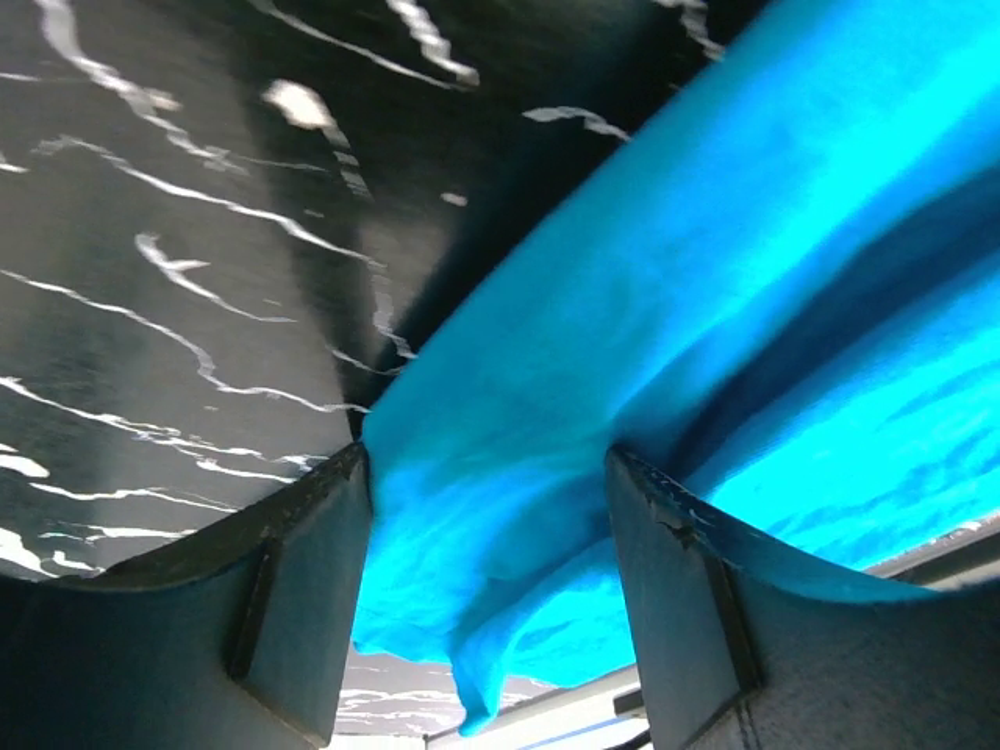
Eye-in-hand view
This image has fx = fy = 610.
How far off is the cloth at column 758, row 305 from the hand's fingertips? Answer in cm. roughly 6.9 centimetres
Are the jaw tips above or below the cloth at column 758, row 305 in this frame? below
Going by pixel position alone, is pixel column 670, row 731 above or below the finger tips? below
